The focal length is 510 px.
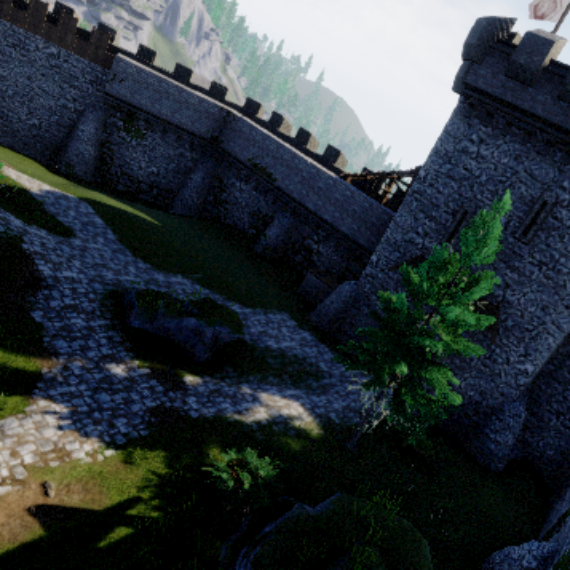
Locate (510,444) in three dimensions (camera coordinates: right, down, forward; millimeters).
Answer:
(10539, 7456, 22927)

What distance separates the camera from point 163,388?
17878mm

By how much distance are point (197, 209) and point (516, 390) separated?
25.8 meters

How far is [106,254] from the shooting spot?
79.4 ft

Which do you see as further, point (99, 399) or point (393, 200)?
point (393, 200)

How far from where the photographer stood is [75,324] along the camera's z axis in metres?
18.8

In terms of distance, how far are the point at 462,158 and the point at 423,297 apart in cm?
1075

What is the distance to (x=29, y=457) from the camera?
1345 centimetres

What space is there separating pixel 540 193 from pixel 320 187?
1417cm

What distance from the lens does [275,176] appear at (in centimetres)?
3476

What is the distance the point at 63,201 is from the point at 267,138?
1393 cm

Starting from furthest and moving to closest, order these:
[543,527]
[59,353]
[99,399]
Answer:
[543,527]
[59,353]
[99,399]

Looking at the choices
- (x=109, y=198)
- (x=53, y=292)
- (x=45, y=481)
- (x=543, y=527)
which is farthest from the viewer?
(x=109, y=198)

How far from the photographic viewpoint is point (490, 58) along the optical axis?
22.5 metres

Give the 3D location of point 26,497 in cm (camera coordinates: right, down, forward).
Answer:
(-619, 514, 1262)

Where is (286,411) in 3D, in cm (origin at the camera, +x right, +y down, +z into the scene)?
(11, 495, 1987)

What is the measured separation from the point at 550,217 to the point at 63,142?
1286 inches

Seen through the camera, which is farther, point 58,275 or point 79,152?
point 79,152

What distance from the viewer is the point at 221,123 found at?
37499 millimetres

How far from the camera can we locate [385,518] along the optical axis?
1378 cm

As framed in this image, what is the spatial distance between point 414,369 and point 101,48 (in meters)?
31.2

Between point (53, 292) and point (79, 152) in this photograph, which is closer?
point (53, 292)

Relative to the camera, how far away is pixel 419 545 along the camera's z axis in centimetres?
1338
